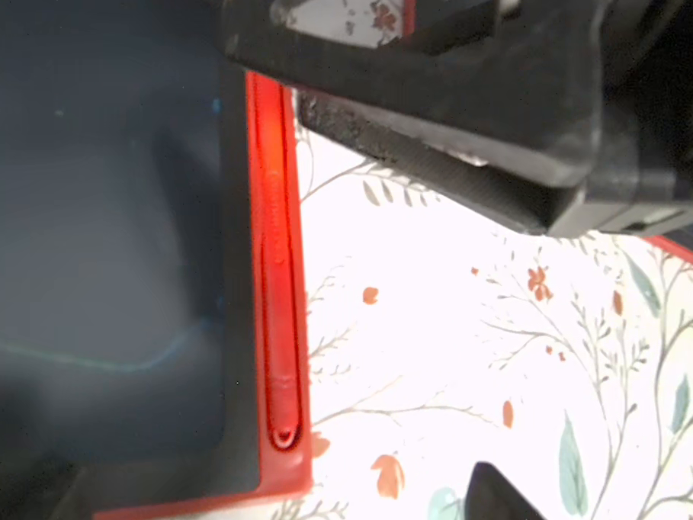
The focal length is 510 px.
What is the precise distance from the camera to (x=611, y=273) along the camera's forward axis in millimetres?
238

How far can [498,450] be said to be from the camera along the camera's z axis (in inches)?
7.01

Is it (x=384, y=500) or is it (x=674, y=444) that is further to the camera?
(x=674, y=444)

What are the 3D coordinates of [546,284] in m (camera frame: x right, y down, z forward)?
(0.074, 0.007, 0.212)

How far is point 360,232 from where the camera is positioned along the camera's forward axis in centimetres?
16.7

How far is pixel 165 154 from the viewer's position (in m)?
0.132

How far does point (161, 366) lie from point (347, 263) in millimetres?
63

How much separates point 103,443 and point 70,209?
0.167 ft

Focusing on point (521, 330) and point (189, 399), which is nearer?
point (189, 399)

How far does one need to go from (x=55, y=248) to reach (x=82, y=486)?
5.0cm

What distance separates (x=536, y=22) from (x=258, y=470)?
10.9cm

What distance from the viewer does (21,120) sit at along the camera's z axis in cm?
11.3

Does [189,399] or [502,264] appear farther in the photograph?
[502,264]

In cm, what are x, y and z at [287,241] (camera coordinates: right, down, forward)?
(-1.8, -0.5, 14.8)

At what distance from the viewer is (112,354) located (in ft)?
0.381

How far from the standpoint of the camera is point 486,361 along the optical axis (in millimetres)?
184

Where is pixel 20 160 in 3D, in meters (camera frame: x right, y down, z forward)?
(-0.078, -0.022, 0.111)

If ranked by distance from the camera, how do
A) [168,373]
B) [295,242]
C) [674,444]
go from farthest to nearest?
[674,444], [295,242], [168,373]

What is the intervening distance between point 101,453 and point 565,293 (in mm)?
176

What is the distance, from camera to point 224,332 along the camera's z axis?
132mm

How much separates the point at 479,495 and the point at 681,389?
18.6 cm

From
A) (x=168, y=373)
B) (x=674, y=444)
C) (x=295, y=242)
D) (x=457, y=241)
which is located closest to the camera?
(x=168, y=373)

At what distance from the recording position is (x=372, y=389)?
6.13 inches
